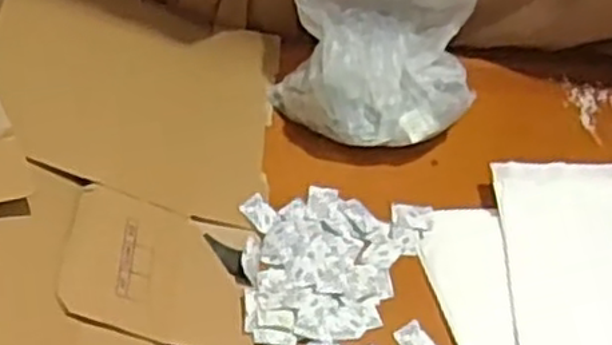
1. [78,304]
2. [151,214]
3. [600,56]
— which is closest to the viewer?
[78,304]

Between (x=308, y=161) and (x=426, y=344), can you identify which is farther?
(x=308, y=161)

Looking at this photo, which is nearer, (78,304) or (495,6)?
(78,304)

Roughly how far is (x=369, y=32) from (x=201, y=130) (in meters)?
0.20

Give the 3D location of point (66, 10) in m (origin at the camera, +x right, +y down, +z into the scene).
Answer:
(-0.255, -0.174, 0.874)

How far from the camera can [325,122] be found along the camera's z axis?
88.8 cm

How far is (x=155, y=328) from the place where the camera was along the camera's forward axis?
2.471 feet

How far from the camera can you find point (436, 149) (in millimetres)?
951

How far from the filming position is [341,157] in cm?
92.8

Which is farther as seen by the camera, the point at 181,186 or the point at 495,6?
the point at 495,6

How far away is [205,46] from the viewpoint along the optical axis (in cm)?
94.9

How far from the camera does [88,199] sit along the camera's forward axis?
0.77 metres

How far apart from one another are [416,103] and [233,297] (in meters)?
0.28

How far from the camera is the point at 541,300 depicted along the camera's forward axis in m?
0.85

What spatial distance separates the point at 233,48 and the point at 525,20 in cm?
32.3

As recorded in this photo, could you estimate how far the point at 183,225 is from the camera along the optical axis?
0.82 meters

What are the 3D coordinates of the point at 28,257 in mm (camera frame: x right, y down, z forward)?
(-242, 74, 710)

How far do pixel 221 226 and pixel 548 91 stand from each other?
420mm

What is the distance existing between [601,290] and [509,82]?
0.848ft

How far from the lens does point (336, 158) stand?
927 millimetres

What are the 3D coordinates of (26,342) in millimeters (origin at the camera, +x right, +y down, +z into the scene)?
(-234, 143, 678)

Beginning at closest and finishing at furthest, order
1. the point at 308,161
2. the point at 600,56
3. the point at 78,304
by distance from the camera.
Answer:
the point at 78,304 → the point at 308,161 → the point at 600,56

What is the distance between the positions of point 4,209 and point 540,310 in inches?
20.01
